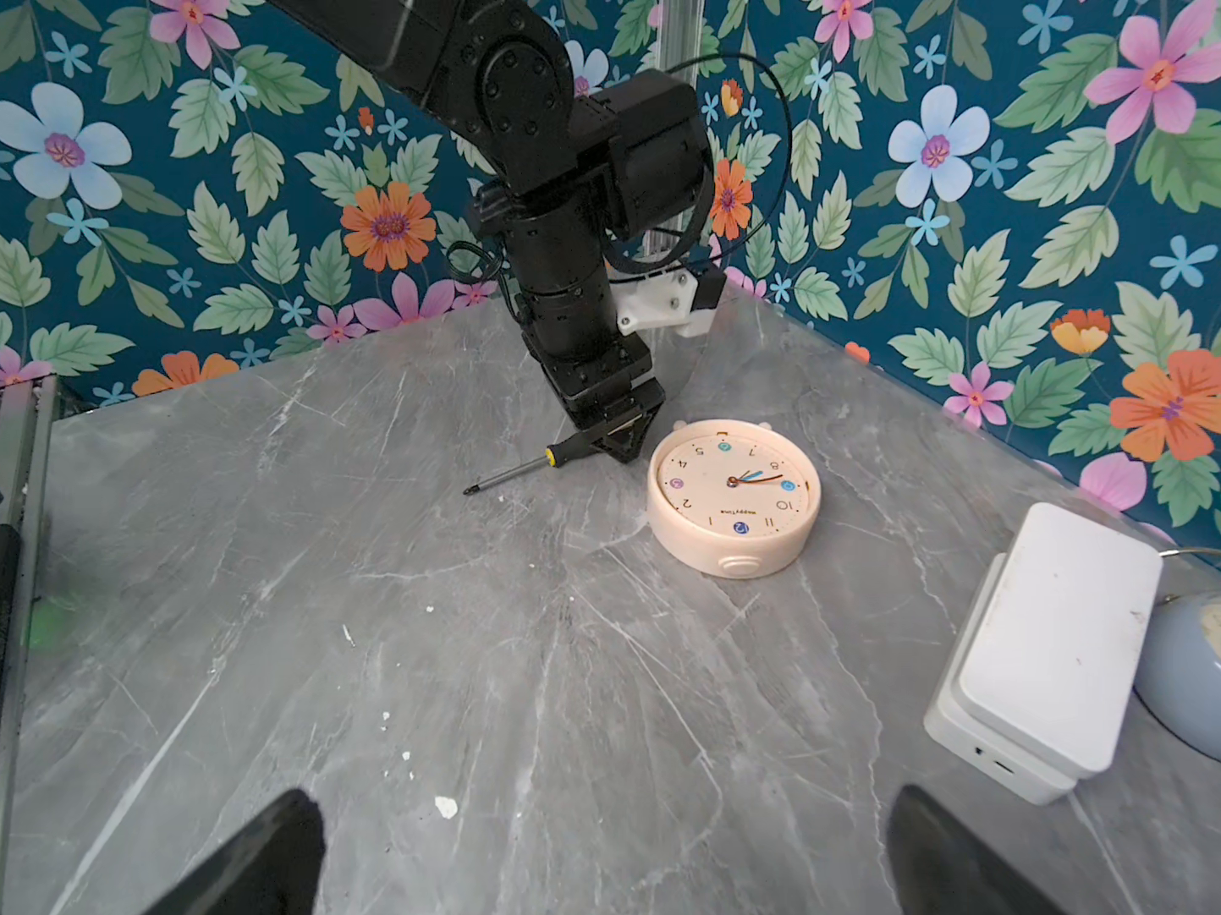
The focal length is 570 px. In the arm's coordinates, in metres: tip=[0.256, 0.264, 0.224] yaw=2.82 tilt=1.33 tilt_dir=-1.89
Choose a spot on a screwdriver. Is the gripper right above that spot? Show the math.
Screwdriver: pixel (552, 459)
Spot straight below the gripper: below the image
Error right in the image ≈ -0.028 m
Error up in the image ≈ 0.334 m
Image right, in the arm's axes = (cos(yaw), sin(yaw)) = (cos(2.82), sin(2.82)) = (-0.949, 0.316)
Image up, in the arm's axes = (-sin(yaw), cos(yaw)) = (-0.316, -0.949)
Move = error right × image right + error up × image up = -0.028 × (-0.949, 0.316) + 0.334 × (-0.316, -0.949) = (-0.079, -0.326) m
Goal = tip + move = (0.256, 0.264) + (-0.079, -0.326) = (0.177, -0.062) m
Distance to move = √((-0.079)² + (-0.326)²) = 0.335 m
Lined up (within 0.02 m)? 0.335 ≥ 0.02, so no
